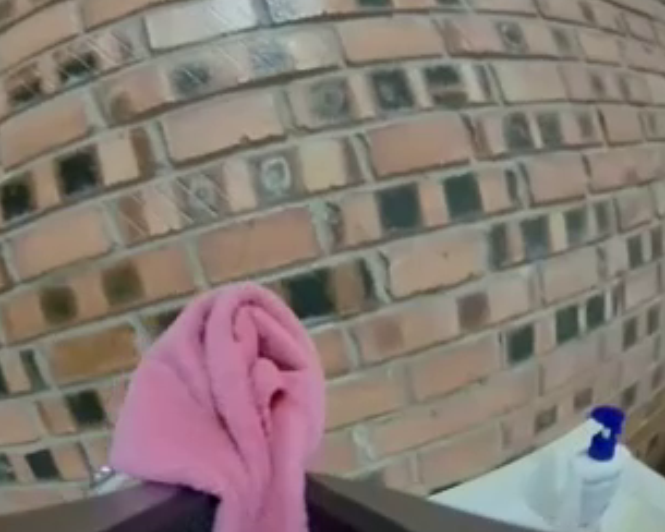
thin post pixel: Not in frame
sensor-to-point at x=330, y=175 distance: 31.5 centimetres
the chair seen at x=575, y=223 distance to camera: Not found
